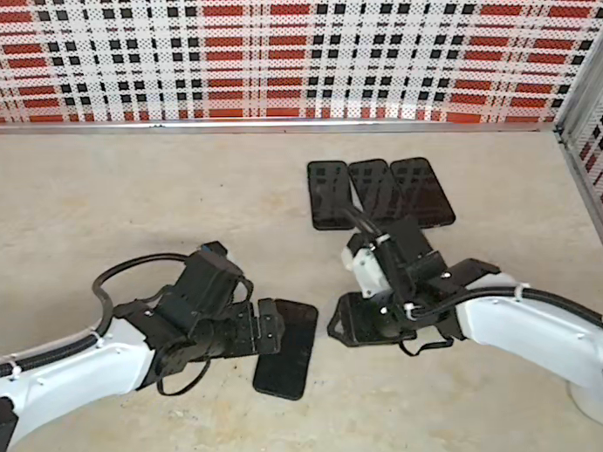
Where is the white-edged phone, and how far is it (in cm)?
(418, 183), 114.5 cm
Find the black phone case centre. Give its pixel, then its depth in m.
(332, 205), 1.132 m
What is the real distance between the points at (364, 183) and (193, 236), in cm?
32.6
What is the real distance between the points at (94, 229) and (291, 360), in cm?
40.4
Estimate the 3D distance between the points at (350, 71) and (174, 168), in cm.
37.8
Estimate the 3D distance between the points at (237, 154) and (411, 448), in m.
0.591
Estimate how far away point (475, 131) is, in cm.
125.3
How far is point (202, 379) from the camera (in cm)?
76.5
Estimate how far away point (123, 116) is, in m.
1.276
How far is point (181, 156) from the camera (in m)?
1.204
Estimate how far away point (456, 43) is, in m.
1.155
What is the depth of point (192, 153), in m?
1.212
